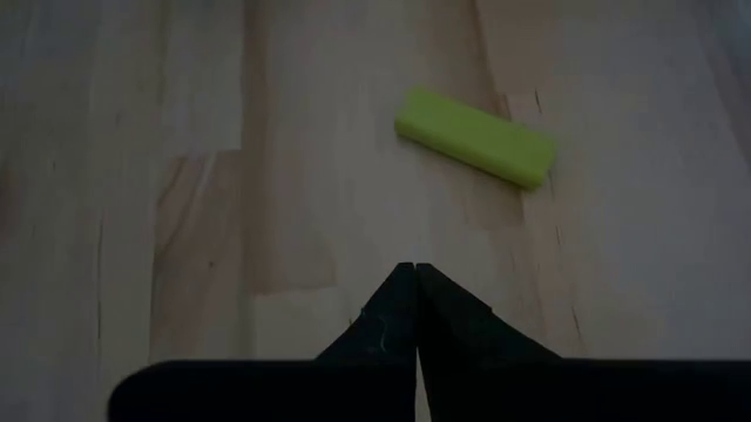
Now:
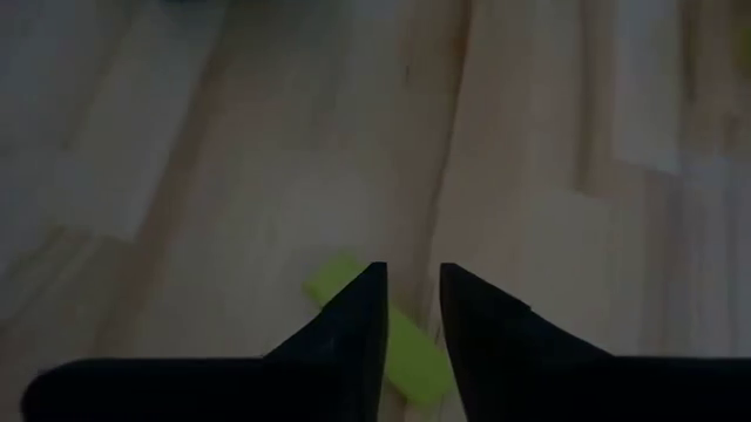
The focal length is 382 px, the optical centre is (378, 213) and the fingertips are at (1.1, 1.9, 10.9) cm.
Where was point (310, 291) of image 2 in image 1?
[402, 127]
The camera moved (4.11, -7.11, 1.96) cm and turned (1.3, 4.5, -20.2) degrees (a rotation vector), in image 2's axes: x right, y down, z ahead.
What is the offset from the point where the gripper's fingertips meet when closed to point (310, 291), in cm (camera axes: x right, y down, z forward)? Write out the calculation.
Match in image 1: (402, 127)
Lens distortion: small
Without the rotation = (402, 127) rotated by (-1.3, -4.5, 20.2) degrees = (399, 144)
Parallax in y = 144 - 291 = -147 px
Pixels from centre = 144 - 213 = -69 px
Depth = (focal length * move down - pixels from centre * move ahead) / parallax = (382 * (-7.11) - (-69) * 1.96) / (-147) = (-2716.02 - (-135.24)) / (-147) = -2580.78 / (-147) = 17.6 cm
Right of the camera = (x - centre x) * depth / focal length = (310 - 378) * 17.6 / 382 = -3.1 cm
Down from the camera = (y - centre y) * depth / focal length = (291 - 213) * 17.6 / 382 = 3.6 cm
From the fingertips = (right, down, depth) - fingertips = (-3.1, 3.6, 17.6) - (1.1, 1.9, 10.9) = (-4.2, 1.7, 6.7) cm
Between the fingers? no
